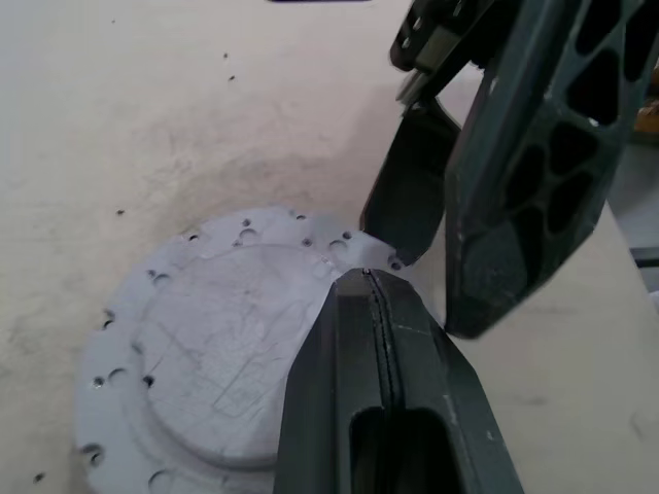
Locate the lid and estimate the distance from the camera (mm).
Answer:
[221,341], 109 mm

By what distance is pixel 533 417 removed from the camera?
0.111 metres

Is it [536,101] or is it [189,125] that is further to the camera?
[189,125]

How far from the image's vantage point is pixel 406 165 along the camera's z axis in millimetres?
133

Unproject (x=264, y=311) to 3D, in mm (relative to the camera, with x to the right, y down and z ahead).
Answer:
(-19, 18, 116)

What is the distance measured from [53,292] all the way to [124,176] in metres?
0.060

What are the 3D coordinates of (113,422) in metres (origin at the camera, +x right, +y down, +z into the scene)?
(-0.055, 0.044, 0.102)

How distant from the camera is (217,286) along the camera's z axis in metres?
0.124

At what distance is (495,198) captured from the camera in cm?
6.4

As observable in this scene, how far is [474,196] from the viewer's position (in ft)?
0.214

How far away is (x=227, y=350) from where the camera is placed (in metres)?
0.107

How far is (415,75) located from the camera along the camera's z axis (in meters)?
0.127

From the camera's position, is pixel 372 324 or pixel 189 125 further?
pixel 189 125

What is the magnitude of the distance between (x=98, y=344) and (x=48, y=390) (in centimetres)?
1.7

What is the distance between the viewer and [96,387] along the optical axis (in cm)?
10.9

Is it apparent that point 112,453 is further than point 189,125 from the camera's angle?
No

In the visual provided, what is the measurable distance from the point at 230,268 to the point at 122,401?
4.8cm

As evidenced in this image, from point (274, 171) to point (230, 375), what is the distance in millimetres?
96
